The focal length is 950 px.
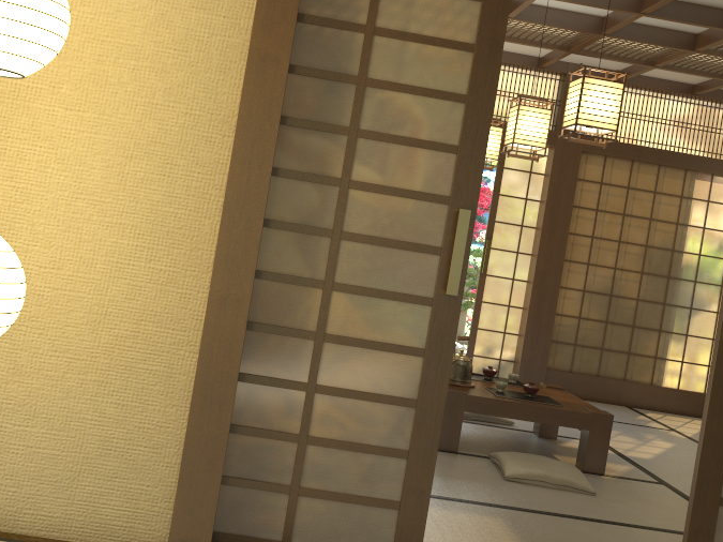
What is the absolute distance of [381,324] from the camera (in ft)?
11.0

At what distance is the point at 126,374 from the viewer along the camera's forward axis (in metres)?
3.12

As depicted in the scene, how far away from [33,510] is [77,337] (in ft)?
1.91

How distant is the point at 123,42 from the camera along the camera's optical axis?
3.06 m

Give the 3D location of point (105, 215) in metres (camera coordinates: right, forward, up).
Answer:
(-0.84, 3.08, 0.18)

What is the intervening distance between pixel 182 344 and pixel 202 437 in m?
0.31

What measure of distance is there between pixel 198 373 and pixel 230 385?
0.11 meters

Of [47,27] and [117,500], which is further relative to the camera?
[117,500]

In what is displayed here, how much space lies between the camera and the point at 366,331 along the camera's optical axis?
3.33 metres

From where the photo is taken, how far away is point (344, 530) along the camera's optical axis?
3.36 m

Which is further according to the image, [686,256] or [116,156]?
[686,256]

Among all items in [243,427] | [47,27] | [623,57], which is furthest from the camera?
[623,57]

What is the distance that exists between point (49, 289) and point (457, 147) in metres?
1.47

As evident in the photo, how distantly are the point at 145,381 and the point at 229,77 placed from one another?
1.04 m

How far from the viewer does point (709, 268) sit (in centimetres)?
894

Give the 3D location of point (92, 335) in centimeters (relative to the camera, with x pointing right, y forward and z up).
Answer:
(-89, 310, -21)

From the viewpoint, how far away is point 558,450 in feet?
20.1

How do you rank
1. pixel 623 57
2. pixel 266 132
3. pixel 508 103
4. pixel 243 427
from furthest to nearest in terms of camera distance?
1. pixel 508 103
2. pixel 623 57
3. pixel 243 427
4. pixel 266 132

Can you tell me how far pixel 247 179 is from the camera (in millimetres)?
3080

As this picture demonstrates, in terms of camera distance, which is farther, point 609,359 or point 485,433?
point 609,359

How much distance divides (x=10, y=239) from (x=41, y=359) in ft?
1.33

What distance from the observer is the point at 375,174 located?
3.31 m

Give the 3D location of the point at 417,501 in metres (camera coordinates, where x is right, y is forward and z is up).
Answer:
(0.19, 3.38, -0.80)
